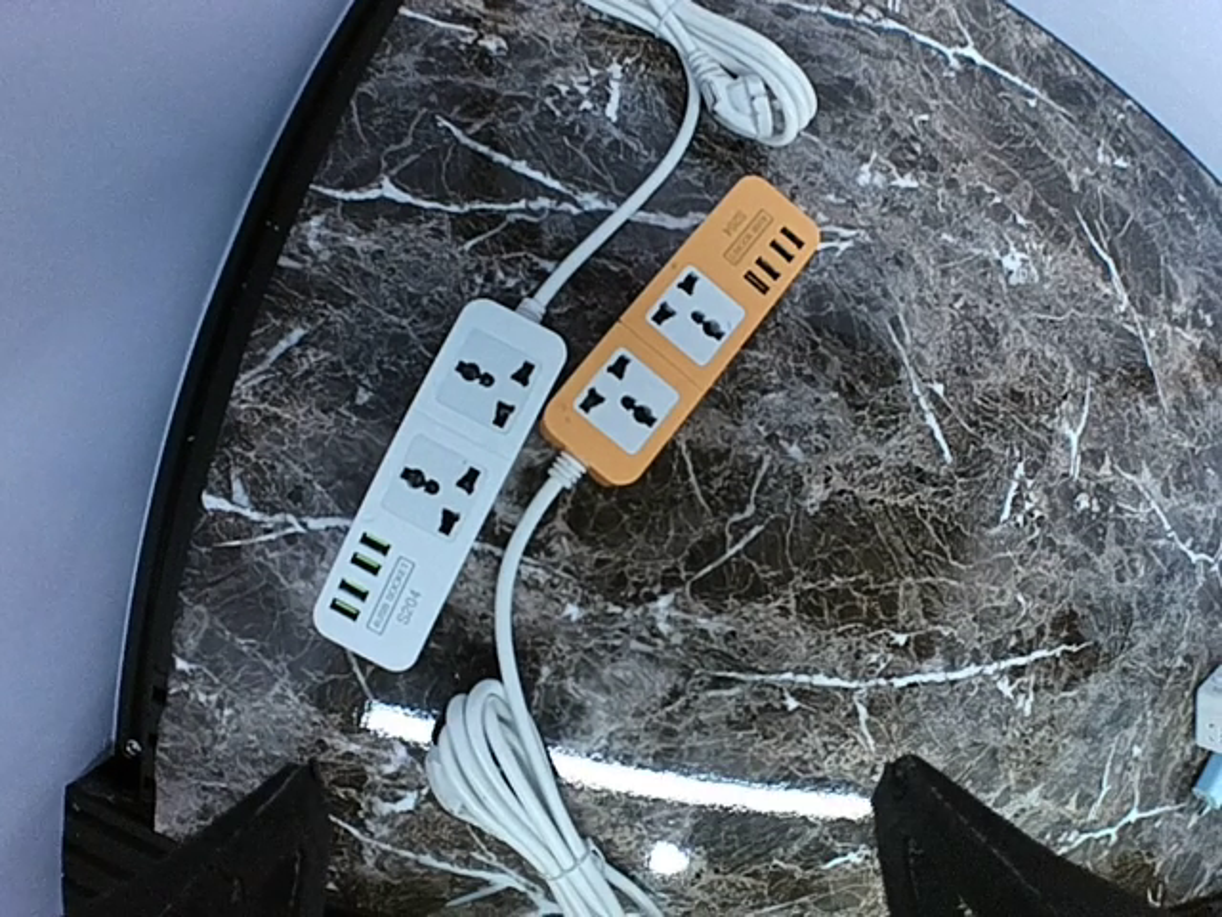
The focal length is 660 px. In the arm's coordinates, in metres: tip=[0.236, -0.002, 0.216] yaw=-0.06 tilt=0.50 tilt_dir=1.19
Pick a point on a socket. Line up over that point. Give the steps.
Socket: at (621, 405)
Where the gripper would land: (530, 604)
Gap right in the image ≈ 0.038 m
Gap up in the image ≈ 0.087 m
Image right, in the arm's axes = (cos(yaw), sin(yaw)) = (cos(-0.06), sin(-0.06)) = (0.998, -0.060)
Image up, in the arm's axes = (-sin(yaw), cos(yaw)) = (0.060, 0.998)
Move = gap right × image right + gap up × image up = 0.038 × (0.998, -0.060) + 0.087 × (0.060, 0.998) = (0.043, 0.085) m
New position = tip + move = (0.236, -0.002) + (0.043, 0.085) = (0.279, 0.083) m
Distance to move = √(0.043² + 0.085²) = 0.095 m
Lined up already (within 0.02 m)? 0.095 ≥ 0.02, so no
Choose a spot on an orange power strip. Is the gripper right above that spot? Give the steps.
Orange power strip: at (678, 335)
Where the gripper would land: (530, 604)
Gap right in the image ≈ 0.063 m
Gap up in the image ≈ 0.118 m
Image right, in the arm's axes = (cos(yaw), sin(yaw)) = (cos(-0.06), sin(-0.06)) = (0.998, -0.060)
Image up, in the arm's axes = (-sin(yaw), cos(yaw)) = (0.060, 0.998)
Move = gap right × image right + gap up × image up = 0.063 × (0.998, -0.060) + 0.118 × (0.060, 0.998) = (0.070, 0.114) m
New position = tip + move = (0.236, -0.002) + (0.070, 0.114) = (0.306, 0.112) m
Distance to move = √(0.070² + 0.114²) = 0.134 m
Lined up (within 0.02 m)? 0.134 ≥ 0.02, so no
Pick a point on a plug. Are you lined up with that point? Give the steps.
Plug: at (755, 86)
Where the gripper would land: (530, 604)
Gap right in the image ≈ 0.107 m
Gap up in the image ≈ 0.247 m
Image right, in the arm's axes = (cos(yaw), sin(yaw)) = (cos(-0.06), sin(-0.06)) = (0.998, -0.060)
Image up, in the arm's axes = (-sin(yaw), cos(yaw)) = (0.060, 0.998)
Move = gap right × image right + gap up × image up = 0.107 × (0.998, -0.060) + 0.247 × (0.060, 0.998) = (0.122, 0.240) m
New position = tip + move = (0.236, -0.002) + (0.122, 0.240) = (0.358, 0.238) m
Distance to move = √(0.122² + 0.240²) = 0.269 m
Lined up (within 0.02 m)? 0.269 ≥ 0.02, so no
